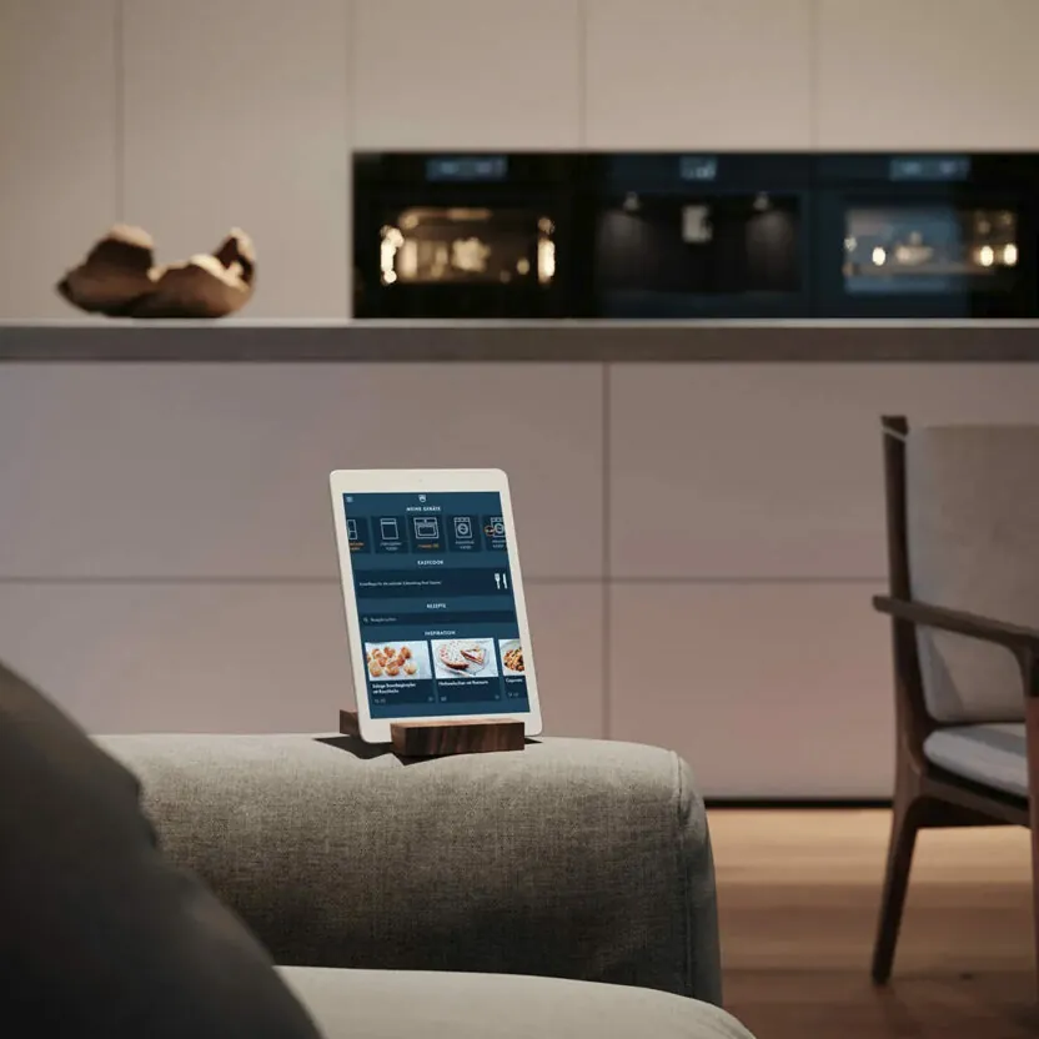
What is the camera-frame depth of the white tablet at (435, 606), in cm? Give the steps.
Edge pixels: (420, 469), (449, 725)
Actual size parallel to the image plane ≈ 21.6 cm
Apparent size = √((449 − 420)² + (725 − 469)²) = 258 px
Focal length ≈ 1610 px
Distance from the camera = focal length × actual size ÷ apparent size = 1610 × 21.6 ÷ 258 = 134.8 cm
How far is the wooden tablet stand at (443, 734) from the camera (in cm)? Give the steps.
Edge pixels: (339, 730), (525, 742)
Actual size parallel to the image plane ≈ 14.2 cm
Apparent size = √((525 − 339)² + (742 − 730)²) = 186 px
Distance from the camera = focal length × actual size ÷ apparent size = 1610 × 14.2 ÷ 186 = 122.9 cm
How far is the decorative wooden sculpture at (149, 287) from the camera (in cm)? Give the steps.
Edge pixels: (60, 278), (254, 285)
Actual size parallel to the image plane ≈ 37.8 cm
Apparent size = √((254 − 60)² + (285 − 278)²) = 194 px
Distance from the camera = focal length × actual size ÷ apparent size = 1610 × 37.8 ÷ 194 = 313.7 cm
